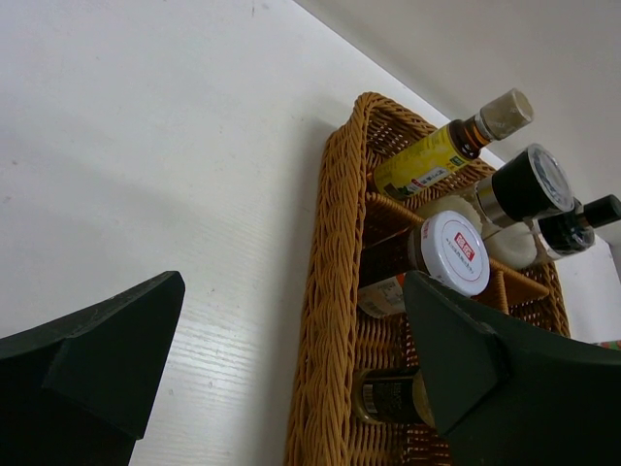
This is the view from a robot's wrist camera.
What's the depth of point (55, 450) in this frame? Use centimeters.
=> Relative to the camera, point (55, 450) sits at a depth of 7.8 centimeters.
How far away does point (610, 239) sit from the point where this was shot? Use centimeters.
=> Point (610, 239) has a depth from the camera of 77.2 centimeters.
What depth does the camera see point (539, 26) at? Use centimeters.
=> From the viewpoint of this photo, point (539, 26) is 45.1 centimeters away.
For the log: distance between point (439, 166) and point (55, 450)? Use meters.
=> The actual distance between point (439, 166) and point (55, 450) is close to 0.306 meters.
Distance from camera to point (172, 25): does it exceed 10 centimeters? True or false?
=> true
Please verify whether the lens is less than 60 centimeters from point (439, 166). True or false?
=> true
